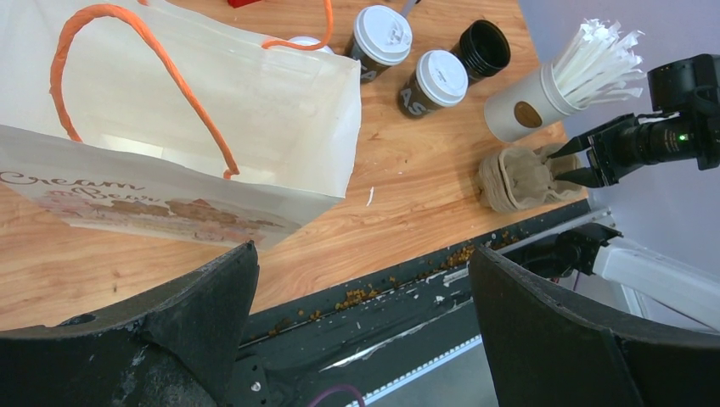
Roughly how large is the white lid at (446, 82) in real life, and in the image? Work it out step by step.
Actual size ≈ 8.7 cm
Edges: (424, 53), (460, 100)
Size in the image = √((460 - 424)² + (100 - 53)²) = 59 px
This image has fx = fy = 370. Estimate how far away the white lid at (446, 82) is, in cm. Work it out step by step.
Distance from the camera = focal length · actual size / size in the image = 370 · 8.7 / 59 = 54.6 cm
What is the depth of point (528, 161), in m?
0.640
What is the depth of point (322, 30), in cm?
59.4
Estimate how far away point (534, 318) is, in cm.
9.2
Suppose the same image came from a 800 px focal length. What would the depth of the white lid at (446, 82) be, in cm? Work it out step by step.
Distance from the camera = focal length · actual size / size in the image = 800 · 8.7 / 59 = 118.0 cm
